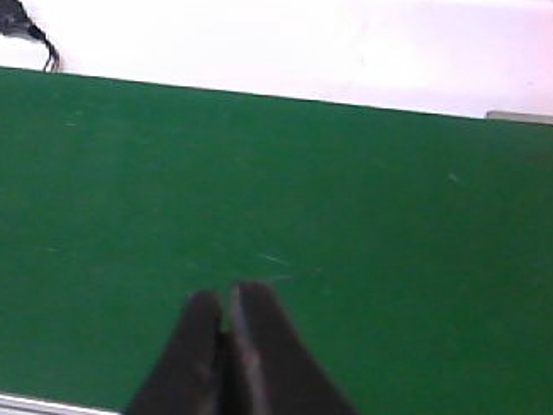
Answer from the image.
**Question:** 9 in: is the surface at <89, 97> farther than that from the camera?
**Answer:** yes

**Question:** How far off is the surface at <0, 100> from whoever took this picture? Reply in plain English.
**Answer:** Measured from the camera, the surface at <0, 100> is 14.3 in away.

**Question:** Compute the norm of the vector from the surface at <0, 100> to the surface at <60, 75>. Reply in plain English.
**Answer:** Going straight from the surface at <0, 100> to the surface at <60, 75> covers 1.1 in.

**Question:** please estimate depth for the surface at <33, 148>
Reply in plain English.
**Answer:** The surface at <33, 148> lies at roughly 13.8 in from the camera.

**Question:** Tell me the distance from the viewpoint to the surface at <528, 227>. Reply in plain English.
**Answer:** Along the camera's viewing axis, the surface at <528, 227> is 13.1 in out.

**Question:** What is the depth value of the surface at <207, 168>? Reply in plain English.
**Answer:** Along the camera's viewing axis, the surface at <207, 168> is 13.6 in out.

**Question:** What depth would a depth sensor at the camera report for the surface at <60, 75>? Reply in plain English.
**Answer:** The range from the camera to the surface at <60, 75> is 14.6 in.

